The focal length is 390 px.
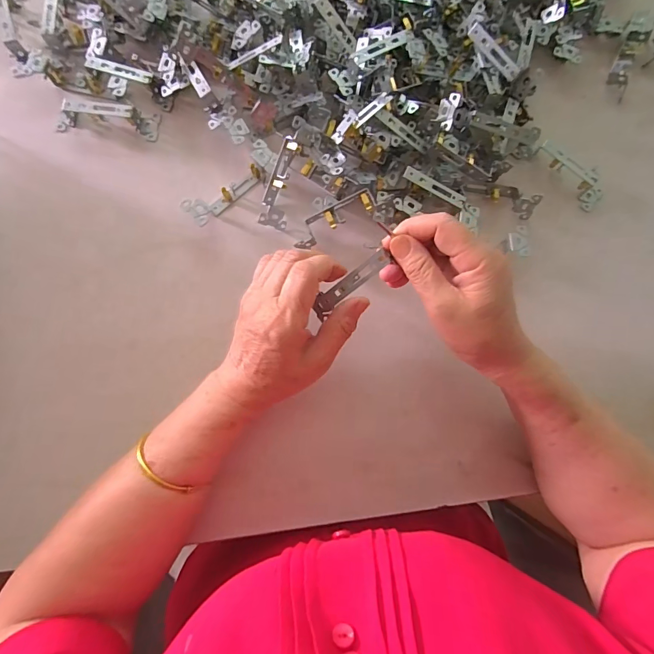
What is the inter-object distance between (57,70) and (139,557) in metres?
0.486

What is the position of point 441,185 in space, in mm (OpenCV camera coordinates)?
(116, -144, 379)

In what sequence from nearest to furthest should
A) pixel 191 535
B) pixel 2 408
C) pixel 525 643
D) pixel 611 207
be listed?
pixel 525 643
pixel 191 535
pixel 2 408
pixel 611 207

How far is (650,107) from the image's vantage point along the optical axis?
1.408 ft

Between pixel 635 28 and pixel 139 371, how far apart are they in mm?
669

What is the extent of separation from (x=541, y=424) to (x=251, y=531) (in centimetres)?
26.6

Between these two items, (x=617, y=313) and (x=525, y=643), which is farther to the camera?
(x=617, y=313)

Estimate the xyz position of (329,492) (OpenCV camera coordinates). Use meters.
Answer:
(0.002, 0.153, 0.369)

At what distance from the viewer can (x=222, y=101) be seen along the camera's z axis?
0.414 m

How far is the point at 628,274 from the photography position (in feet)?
1.355

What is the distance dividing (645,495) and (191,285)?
435mm

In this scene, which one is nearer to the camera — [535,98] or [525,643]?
[525,643]

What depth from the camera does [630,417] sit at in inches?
15.07

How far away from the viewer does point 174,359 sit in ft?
1.288

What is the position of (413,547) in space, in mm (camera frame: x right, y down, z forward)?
(58, 146, 264)

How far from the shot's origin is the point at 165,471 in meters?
0.302

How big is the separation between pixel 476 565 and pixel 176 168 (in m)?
0.444

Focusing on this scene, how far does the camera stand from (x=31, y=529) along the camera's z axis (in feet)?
1.198

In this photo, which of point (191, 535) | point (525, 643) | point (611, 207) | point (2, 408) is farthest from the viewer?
point (611, 207)

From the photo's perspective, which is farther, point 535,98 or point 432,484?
point 535,98

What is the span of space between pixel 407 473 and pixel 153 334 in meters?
0.281

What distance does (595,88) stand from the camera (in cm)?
43.0

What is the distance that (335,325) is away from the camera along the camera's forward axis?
0.994 ft
